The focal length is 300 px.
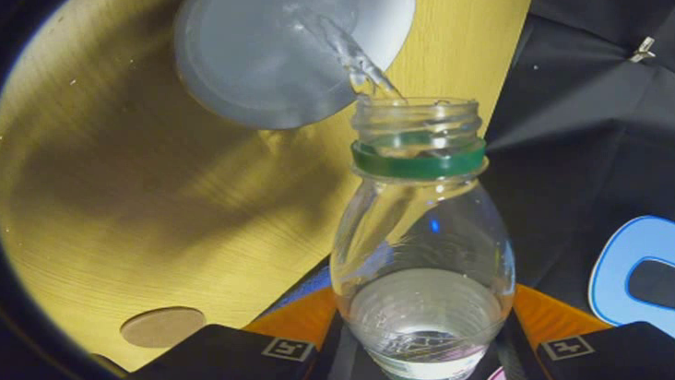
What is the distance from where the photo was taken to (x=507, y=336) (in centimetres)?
8.4

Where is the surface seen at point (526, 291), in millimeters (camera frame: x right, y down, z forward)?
(77, 49, 102)

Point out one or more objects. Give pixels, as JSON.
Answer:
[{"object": "round brown coaster", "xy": [162, 326]}, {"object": "teacup", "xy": [294, 29]}, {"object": "water bottle", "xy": [421, 250]}]

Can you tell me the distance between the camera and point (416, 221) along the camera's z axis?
0.08m

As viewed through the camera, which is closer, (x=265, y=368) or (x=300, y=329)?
(x=265, y=368)

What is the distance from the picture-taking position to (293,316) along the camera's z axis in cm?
10.9

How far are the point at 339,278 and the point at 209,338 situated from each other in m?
0.05

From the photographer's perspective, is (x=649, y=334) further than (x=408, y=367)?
No

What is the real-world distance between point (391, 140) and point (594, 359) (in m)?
0.09

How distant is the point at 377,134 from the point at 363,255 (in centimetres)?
4.0

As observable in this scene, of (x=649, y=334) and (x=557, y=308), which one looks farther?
(x=557, y=308)

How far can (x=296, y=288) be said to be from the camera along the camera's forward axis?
8.91 inches

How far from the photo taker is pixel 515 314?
0.09 m

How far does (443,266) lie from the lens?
0.259 ft

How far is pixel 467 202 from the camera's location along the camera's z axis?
0.260ft

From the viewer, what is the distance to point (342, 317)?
0.345 ft

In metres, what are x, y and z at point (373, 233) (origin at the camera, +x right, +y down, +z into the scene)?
(0.010, 0.014, 0.086)
